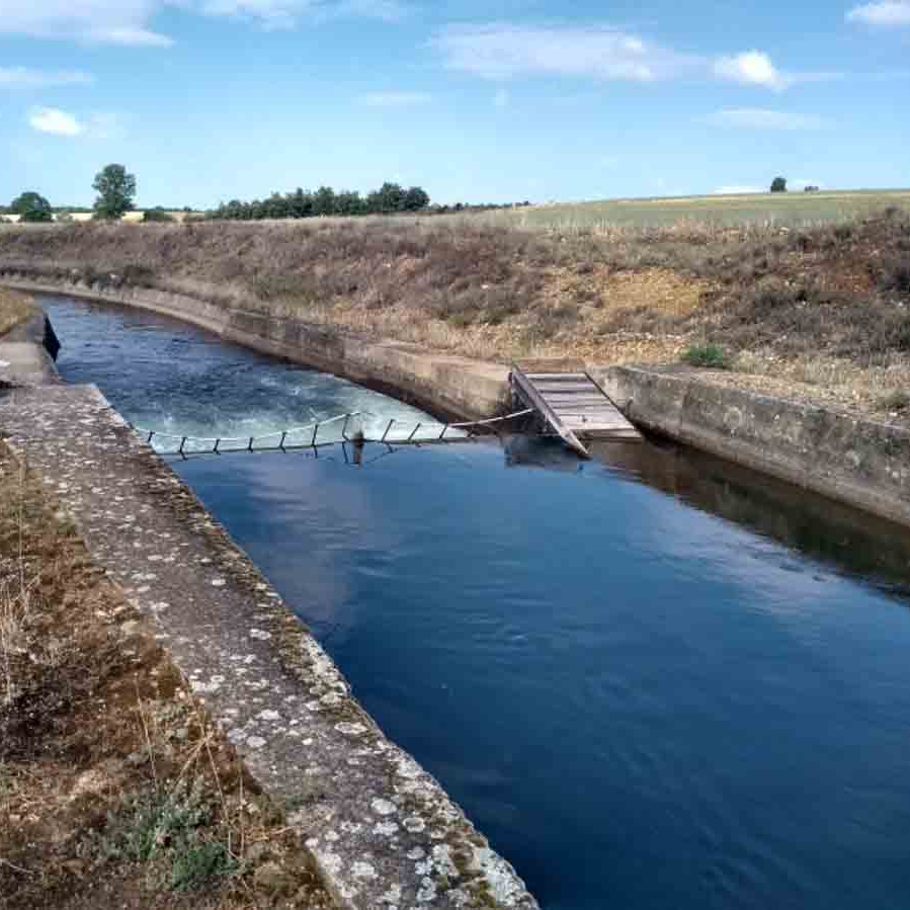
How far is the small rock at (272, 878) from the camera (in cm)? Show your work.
Endpoints: (252, 878), (290, 878)
True size ≈ 12.9 cm
Size in the image = 290 - 252 = 38 px
Focal length ≈ 860 px
Depth = focal length × true size / size in the image = 860 × 12.9 / 38 = 291.9 cm
